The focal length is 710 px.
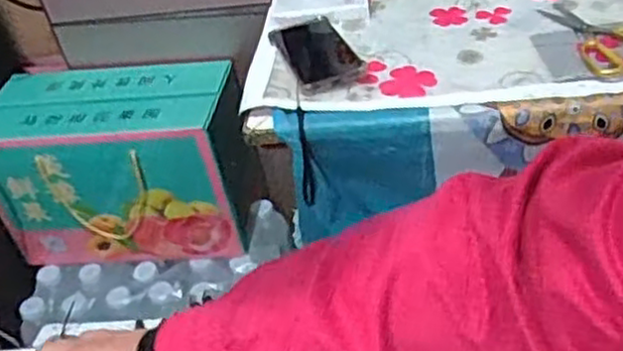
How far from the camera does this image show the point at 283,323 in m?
0.409

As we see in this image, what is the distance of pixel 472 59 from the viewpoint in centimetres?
82.4

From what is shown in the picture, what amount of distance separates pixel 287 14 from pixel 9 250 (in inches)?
21.61

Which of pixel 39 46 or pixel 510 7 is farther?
pixel 39 46

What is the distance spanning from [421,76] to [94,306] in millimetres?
579

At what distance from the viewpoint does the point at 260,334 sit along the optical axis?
1.355 ft

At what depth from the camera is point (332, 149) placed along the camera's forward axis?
2.579ft

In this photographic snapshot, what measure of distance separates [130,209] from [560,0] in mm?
640

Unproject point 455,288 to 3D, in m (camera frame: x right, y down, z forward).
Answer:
(0.080, 0.061, 0.391)

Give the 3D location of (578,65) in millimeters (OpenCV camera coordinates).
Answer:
(303, -123, 769)

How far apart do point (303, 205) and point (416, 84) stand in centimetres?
19.1

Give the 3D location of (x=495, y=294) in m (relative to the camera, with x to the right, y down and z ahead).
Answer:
(0.100, 0.065, 0.385)

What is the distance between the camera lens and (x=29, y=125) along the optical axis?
978mm

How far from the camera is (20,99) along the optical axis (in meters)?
1.027

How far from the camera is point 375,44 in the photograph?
2.868 ft

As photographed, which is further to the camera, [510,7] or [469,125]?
[510,7]

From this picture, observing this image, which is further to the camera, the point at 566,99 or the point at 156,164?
the point at 156,164

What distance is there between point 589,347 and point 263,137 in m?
0.479

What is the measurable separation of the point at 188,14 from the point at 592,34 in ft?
1.807

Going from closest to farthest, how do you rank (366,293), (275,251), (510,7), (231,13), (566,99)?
(366,293), (566,99), (510,7), (231,13), (275,251)

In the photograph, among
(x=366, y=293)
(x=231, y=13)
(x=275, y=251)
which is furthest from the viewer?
(x=275, y=251)

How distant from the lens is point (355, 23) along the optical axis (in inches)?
35.74

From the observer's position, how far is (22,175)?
1006 millimetres
